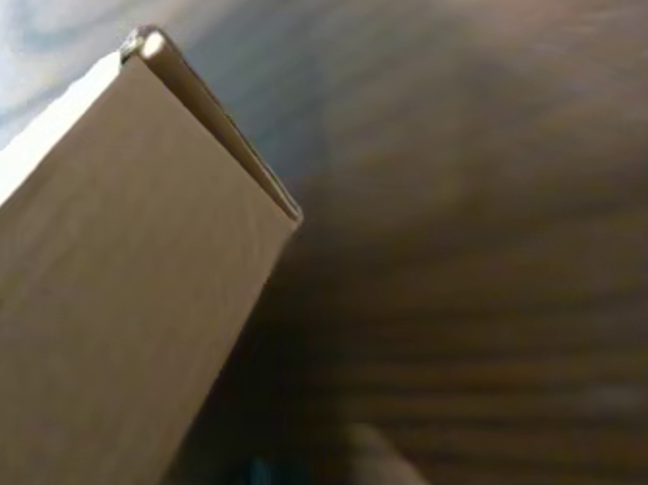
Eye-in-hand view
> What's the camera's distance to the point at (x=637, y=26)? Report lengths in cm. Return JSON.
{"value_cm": 8.3}
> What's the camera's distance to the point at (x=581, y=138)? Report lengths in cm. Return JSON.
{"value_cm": 8.8}
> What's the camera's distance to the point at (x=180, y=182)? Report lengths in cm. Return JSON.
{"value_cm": 8.7}
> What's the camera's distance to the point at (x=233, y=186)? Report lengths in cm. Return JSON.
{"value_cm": 9.4}
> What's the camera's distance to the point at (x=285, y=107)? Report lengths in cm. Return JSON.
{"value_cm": 12.7}
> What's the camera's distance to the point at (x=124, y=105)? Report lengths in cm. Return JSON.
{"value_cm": 8.2}
